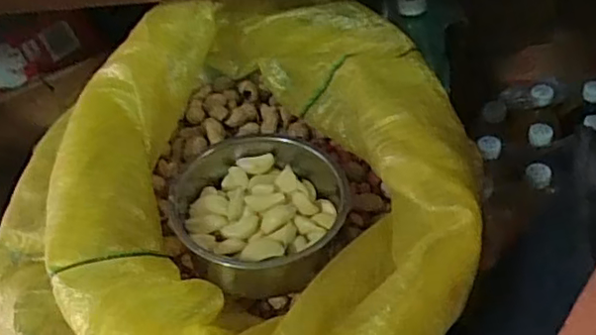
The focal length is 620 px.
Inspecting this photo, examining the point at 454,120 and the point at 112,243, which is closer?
the point at 112,243

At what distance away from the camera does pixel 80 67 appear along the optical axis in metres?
0.776

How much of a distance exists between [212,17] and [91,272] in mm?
260

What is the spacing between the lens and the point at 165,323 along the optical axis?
384mm

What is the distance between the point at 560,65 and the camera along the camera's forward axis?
84.0 cm

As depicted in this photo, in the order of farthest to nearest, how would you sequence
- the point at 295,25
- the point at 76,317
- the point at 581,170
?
1. the point at 581,170
2. the point at 295,25
3. the point at 76,317

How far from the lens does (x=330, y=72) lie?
1.685 ft

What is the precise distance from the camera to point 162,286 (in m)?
0.389

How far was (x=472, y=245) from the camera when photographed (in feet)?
1.288

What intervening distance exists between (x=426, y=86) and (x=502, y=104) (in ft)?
1.211

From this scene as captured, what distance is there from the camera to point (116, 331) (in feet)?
1.210

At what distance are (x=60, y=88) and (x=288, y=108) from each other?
378mm

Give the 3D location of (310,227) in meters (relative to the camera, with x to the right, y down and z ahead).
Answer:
(0.009, 0.044, 0.453)

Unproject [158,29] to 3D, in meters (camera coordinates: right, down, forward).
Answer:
(-0.118, -0.117, 0.523)

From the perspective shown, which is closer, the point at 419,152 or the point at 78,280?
the point at 78,280

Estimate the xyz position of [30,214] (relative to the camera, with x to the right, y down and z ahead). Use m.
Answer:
(-0.207, 0.036, 0.477)

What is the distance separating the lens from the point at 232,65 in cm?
59.7

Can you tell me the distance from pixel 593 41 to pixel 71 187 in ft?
2.307

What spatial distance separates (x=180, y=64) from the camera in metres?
0.514

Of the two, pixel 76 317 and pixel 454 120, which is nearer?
pixel 76 317

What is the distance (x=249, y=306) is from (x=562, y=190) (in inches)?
17.58

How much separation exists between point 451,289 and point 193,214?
19.4 cm

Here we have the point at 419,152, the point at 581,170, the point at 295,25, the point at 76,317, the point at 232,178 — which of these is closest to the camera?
the point at 76,317
